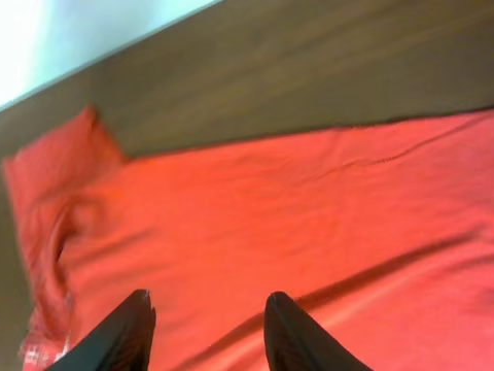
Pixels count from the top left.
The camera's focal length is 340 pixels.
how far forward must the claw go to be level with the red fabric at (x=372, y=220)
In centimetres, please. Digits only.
21.9
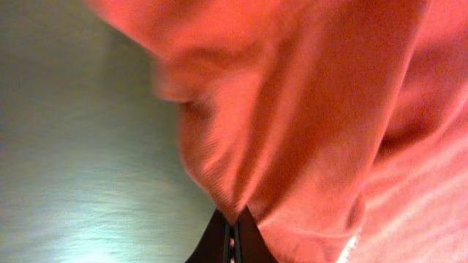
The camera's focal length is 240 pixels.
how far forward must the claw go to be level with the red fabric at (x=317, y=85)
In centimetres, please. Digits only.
3.2
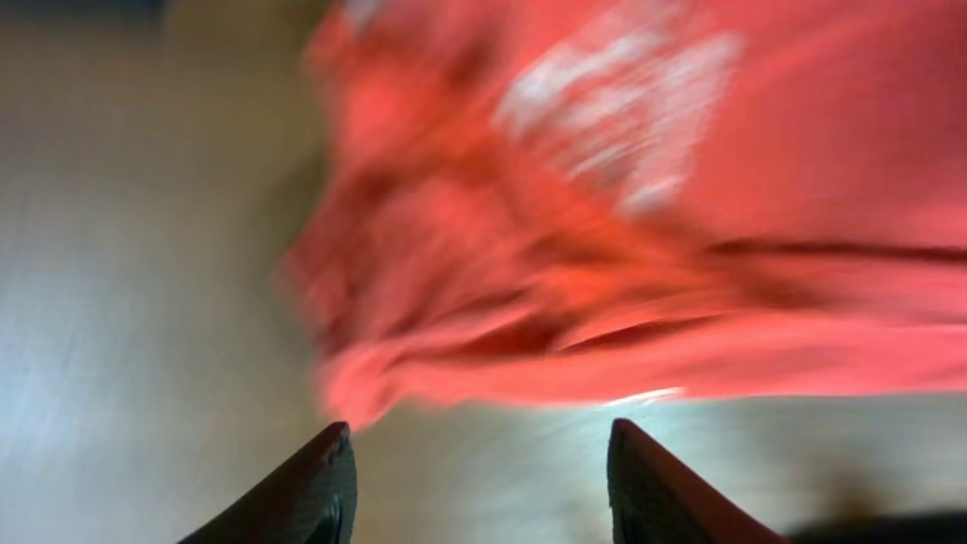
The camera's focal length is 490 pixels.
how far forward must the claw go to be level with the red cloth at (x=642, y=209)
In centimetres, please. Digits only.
16.1
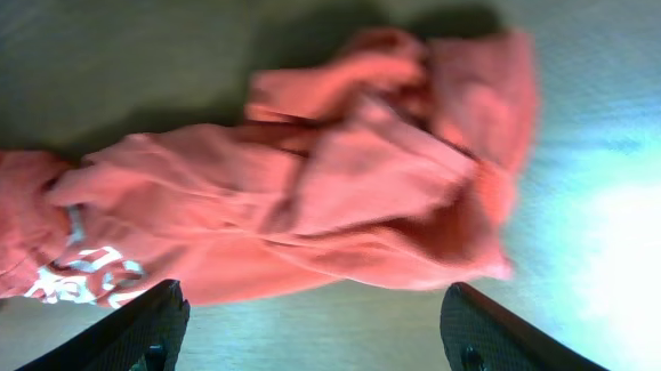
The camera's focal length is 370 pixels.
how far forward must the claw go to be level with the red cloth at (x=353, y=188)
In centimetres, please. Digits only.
9.4
